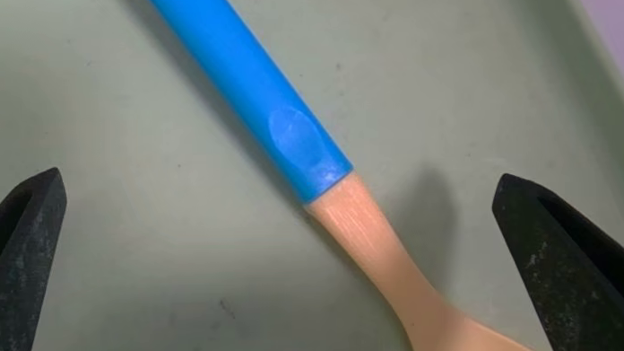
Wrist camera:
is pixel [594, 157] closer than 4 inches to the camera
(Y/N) N
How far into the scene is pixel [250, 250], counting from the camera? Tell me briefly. The depth is 5.7 inches.
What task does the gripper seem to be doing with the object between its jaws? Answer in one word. Grasping
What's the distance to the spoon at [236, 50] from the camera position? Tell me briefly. The spoon at [236, 50] sits about 5.2 inches away.
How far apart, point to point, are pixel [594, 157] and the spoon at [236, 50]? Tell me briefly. It's about 3.7 inches.
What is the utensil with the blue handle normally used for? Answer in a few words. Stirring or serving food
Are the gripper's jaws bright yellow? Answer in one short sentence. No, the gripper's jaws are black.
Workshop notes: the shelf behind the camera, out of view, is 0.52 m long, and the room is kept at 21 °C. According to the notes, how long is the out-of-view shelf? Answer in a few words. 0.52 m long
